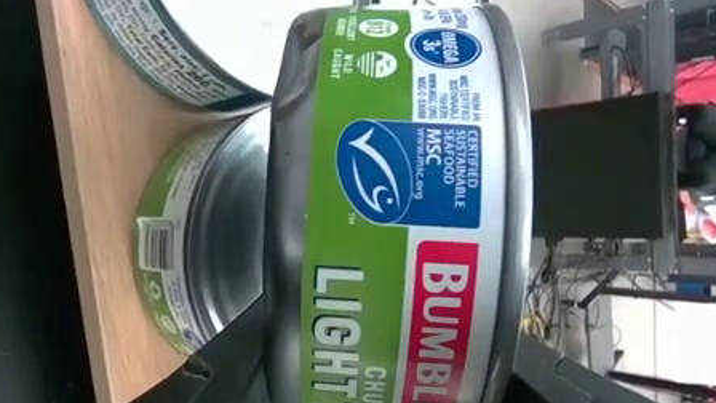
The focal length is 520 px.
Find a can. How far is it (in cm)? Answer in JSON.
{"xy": [398, 176], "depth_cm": 6.6}
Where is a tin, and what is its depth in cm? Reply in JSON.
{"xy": [197, 242], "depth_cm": 12.8}
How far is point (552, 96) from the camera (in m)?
2.631
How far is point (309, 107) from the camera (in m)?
0.069
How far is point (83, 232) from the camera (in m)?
0.140
